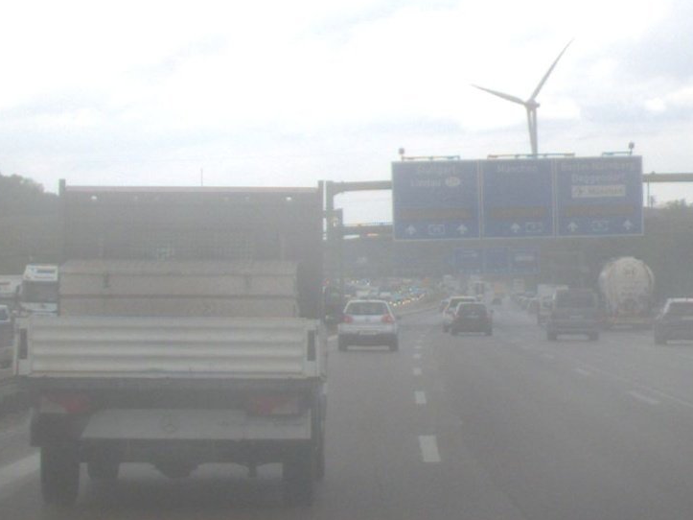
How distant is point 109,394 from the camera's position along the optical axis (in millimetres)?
21328

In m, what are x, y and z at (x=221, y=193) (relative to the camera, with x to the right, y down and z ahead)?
(-0.89, -0.48, 23.62)

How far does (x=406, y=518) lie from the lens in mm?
21615

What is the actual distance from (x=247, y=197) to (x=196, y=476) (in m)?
2.41

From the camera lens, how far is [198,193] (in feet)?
77.6

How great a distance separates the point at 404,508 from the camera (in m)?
22.9

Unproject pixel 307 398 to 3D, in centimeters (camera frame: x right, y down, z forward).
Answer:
(-25, 88, 2114)

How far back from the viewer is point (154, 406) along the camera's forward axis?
2374 centimetres

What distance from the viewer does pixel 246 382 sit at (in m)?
20.9

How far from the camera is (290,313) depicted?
2093cm

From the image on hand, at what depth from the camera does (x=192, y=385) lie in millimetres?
20961

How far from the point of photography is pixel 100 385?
69.1 feet

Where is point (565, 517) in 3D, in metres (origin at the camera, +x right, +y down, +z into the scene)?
(1.45, 1.70, 21.71)
